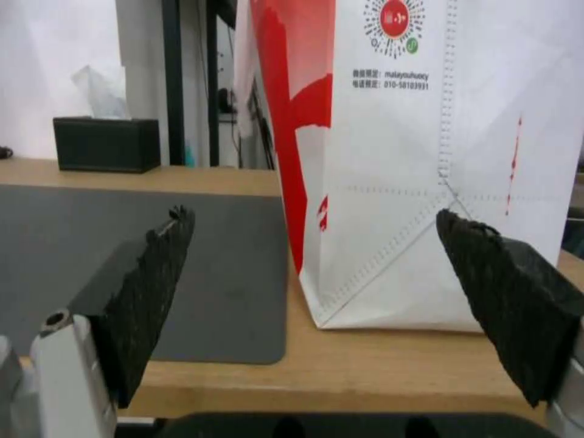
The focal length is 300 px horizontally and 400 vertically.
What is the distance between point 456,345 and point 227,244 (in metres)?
0.281

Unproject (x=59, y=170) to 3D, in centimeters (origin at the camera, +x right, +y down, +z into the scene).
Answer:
(-57.4, -9.1, 72.6)

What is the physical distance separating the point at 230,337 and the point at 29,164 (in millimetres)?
851

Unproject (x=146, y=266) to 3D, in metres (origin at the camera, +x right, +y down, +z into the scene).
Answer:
(-0.045, 0.011, 0.091)

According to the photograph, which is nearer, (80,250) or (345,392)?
(345,392)

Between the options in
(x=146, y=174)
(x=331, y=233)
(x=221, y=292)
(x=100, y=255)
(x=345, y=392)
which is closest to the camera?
(x=345, y=392)

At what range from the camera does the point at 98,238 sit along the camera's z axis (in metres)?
0.406

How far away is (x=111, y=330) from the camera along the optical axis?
0.073m

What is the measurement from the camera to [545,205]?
0.232 meters

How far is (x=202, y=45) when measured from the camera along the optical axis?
51.22 inches

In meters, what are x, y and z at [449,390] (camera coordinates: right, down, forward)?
(0.111, 0.090, 0.207)

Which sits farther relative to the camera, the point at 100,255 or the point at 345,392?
the point at 100,255

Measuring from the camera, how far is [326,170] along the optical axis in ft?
0.798

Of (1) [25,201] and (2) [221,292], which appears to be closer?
(2) [221,292]

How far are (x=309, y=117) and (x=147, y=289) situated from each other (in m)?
0.189

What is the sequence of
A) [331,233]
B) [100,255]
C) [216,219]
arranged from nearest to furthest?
1. [331,233]
2. [100,255]
3. [216,219]

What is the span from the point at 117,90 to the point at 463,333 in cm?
83.2

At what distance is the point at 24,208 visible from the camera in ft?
1.556

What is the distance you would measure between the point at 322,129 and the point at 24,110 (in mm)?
976

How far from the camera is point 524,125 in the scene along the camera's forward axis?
0.732 feet

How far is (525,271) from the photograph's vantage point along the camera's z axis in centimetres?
8.4

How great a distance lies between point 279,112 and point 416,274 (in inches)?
6.36

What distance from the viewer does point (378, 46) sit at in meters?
0.227
